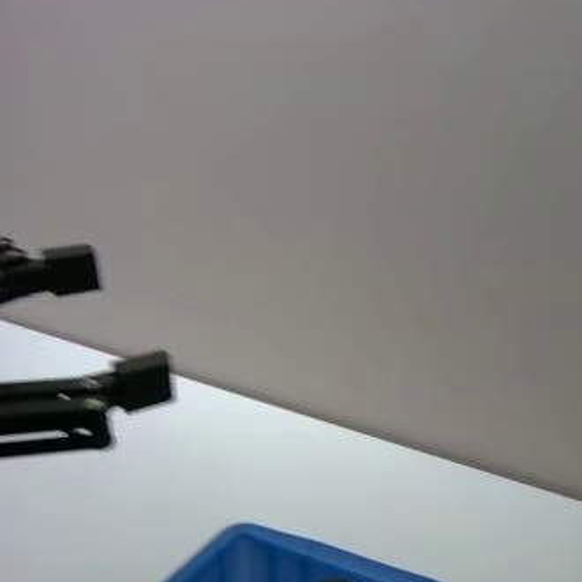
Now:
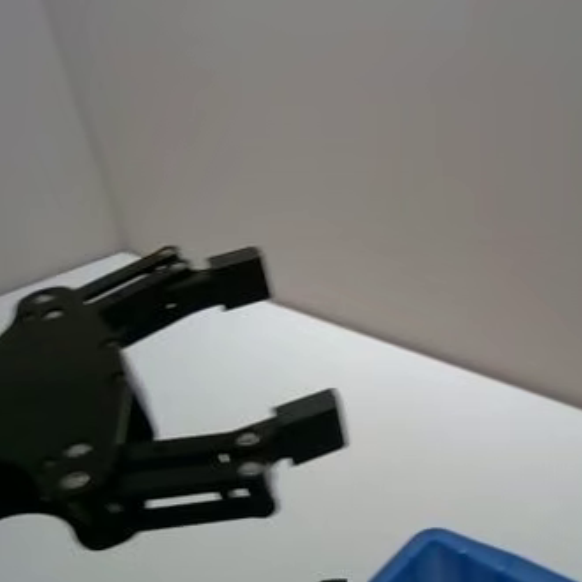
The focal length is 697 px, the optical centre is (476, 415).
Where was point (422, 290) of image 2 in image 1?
[229, 326]
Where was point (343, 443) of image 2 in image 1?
[170, 396]
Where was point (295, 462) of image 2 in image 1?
[127, 411]
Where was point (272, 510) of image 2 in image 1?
[107, 444]
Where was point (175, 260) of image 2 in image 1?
[9, 249]
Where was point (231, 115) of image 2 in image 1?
[31, 146]
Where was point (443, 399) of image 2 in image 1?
[249, 427]
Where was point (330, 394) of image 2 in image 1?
[163, 354]
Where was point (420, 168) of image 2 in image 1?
[231, 212]
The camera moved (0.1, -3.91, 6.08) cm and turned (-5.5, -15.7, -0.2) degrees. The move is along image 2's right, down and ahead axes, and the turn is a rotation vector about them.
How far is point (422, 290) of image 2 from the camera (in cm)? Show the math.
Match in image 1: (229, 326)
Lens distortion: small
Without the rotation = (229, 326) rotated by (5.5, 15.7, 0.2) degrees = (428, 263)
Shift in y = 263 - 290 = -27 px
Pixels from centre = 263 - 415 = -152 px
Depth = (focal length × move down - pixels from centre × move ahead) / shift = (697 × (-3.91) - (-152) × 6.08) / (-27) = (-2725.27 - (-924.16)) / (-27) = -1801.11 / (-27) = 66.7 cm
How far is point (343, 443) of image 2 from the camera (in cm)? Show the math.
Match in image 1: (170, 396)
Lens distortion: small
Without the rotation = (170, 396) rotated by (5.5, 15.7, 0.2) degrees = (377, 332)
Shift in y = 332 - 443 = -111 px
Pixels from centre = 332 - 415 = -83 px
Depth = (focal length × move down - pixels from centre × move ahead) / shift = (697 × (-3.91) - (-83) × 6.08) / (-111) = (-2725.27 - (-504.64)) / (-111) = -2220.63 / (-111) = 20.0 cm
